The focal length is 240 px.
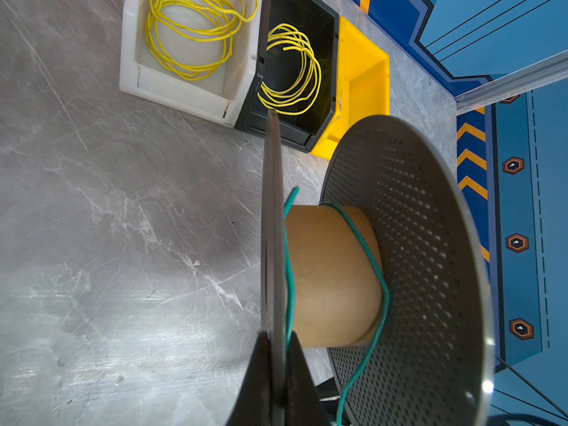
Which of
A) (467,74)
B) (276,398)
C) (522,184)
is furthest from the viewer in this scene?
(467,74)

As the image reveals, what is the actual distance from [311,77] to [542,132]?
0.69 metres

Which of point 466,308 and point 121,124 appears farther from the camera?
point 121,124

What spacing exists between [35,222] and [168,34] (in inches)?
9.24

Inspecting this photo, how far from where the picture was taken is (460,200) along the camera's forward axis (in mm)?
83

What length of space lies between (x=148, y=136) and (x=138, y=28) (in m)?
0.10

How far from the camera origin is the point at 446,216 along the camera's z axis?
0.09 meters

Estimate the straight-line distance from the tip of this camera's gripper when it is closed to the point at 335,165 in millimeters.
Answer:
130

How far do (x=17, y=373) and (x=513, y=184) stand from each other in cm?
98.7

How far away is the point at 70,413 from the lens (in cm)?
21.8

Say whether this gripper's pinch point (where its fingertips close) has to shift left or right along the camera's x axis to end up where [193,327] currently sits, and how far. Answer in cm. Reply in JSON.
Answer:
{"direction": "left", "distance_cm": 10.4}

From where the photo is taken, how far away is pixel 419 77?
2.050ft

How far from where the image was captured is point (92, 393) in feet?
0.75

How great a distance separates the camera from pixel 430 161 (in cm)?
9.6

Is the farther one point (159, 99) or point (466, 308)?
point (159, 99)

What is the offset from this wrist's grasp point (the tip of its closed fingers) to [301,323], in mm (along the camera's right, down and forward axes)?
(12, 1, 23)

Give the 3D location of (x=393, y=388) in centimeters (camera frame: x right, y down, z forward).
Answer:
(5.3, 8.0, 11.9)

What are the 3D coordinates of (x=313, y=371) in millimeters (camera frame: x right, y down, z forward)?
(45, 231, 376)

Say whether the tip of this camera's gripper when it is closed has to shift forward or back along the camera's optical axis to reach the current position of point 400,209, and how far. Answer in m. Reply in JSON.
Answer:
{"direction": "forward", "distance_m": 0.018}

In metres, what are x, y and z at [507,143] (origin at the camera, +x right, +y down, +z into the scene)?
(0.626, -0.184, 0.686)

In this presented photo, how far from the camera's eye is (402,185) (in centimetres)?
11.2

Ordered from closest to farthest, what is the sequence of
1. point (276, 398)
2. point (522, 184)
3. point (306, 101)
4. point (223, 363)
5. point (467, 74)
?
1. point (276, 398)
2. point (223, 363)
3. point (306, 101)
4. point (522, 184)
5. point (467, 74)

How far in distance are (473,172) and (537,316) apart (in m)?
0.38

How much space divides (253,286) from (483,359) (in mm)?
277

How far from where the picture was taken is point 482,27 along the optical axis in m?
0.56

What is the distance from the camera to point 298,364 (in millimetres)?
76

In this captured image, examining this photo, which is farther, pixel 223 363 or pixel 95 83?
pixel 223 363
